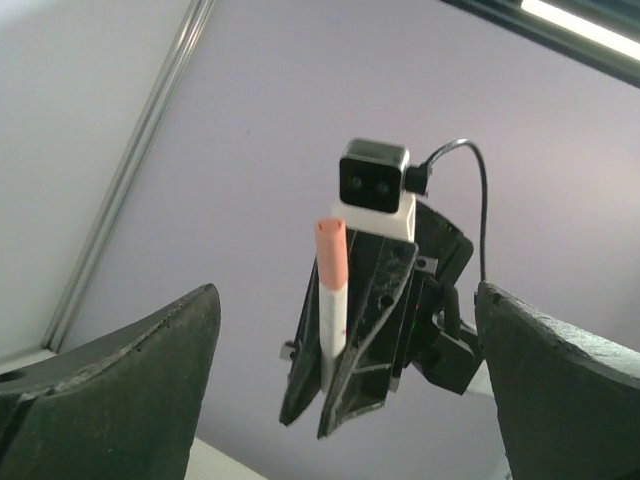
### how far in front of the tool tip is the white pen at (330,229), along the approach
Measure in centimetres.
3.0 centimetres forward.

